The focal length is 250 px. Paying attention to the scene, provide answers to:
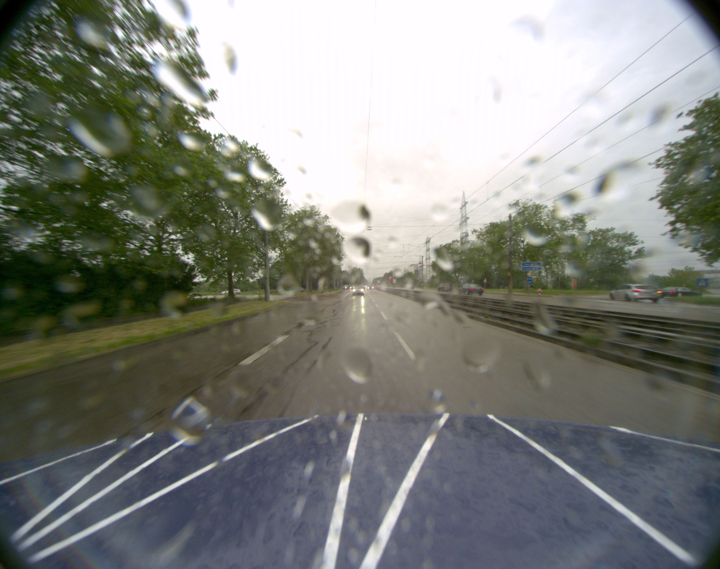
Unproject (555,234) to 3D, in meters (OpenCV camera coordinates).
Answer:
(29.36, -8.04, 38.20)

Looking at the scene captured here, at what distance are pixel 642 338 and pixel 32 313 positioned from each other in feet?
71.2

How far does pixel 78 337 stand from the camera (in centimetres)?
906

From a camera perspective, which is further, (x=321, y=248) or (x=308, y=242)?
(x=308, y=242)

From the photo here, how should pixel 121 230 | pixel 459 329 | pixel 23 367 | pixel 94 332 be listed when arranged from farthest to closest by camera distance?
pixel 121 230 > pixel 94 332 > pixel 459 329 > pixel 23 367

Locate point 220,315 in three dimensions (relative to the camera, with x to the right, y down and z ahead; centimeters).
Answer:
(-819, 164, 1468)

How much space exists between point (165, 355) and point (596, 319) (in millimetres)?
15779

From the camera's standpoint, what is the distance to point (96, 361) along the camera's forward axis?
19.0ft

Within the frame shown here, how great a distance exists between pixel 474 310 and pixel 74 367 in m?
16.2

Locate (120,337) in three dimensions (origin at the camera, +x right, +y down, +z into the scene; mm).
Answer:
(-8342, 1729, 8739)

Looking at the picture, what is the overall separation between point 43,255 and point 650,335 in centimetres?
2613

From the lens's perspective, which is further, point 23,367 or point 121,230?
point 121,230

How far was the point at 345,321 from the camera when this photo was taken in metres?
11.5

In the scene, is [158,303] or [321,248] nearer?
[158,303]

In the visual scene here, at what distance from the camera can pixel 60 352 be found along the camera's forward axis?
6656 millimetres

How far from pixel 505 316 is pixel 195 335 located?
43.7 ft

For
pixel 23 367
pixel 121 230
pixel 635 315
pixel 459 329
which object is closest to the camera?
pixel 23 367

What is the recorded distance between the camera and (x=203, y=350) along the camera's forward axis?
690cm

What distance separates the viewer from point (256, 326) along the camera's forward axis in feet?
35.5

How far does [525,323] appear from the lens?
10284 millimetres

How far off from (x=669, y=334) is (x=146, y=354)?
15.5 m

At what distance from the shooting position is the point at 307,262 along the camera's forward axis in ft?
150

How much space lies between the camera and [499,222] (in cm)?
4119
